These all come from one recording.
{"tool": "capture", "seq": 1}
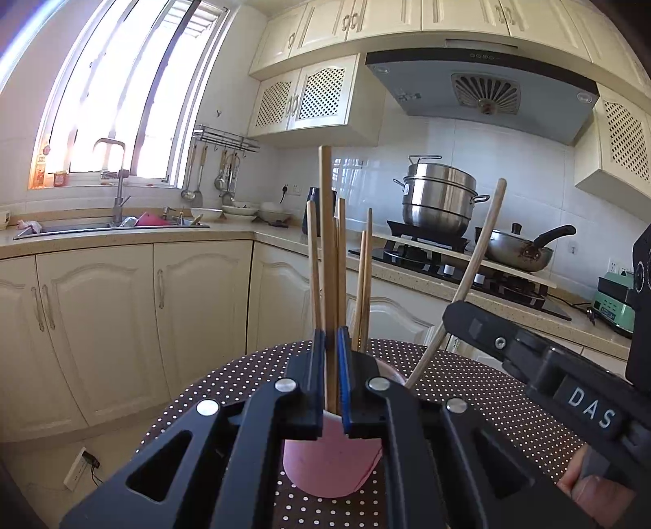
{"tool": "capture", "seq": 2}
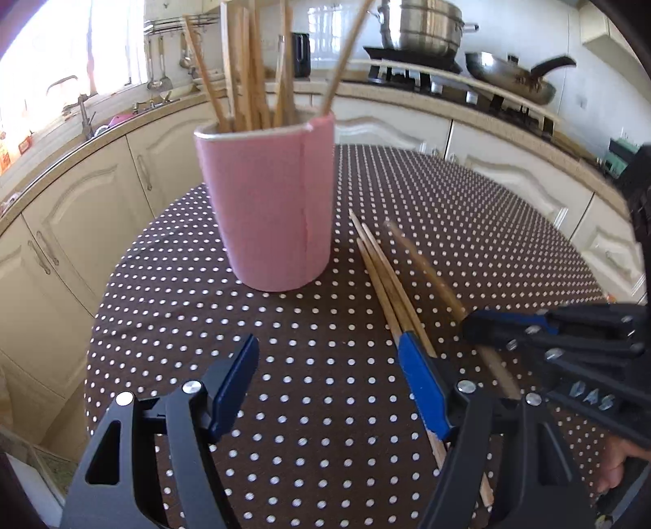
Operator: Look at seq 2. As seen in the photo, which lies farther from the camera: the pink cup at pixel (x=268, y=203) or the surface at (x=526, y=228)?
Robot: The surface at (x=526, y=228).
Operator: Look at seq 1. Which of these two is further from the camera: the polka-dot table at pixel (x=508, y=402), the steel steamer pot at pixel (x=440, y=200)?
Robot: The steel steamer pot.
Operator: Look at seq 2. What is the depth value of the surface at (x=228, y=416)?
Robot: 2.8in.
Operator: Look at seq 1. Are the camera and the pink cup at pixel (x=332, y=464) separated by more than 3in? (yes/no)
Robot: Yes.
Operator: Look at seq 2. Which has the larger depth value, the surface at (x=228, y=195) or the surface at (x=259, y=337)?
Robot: The surface at (x=259, y=337).
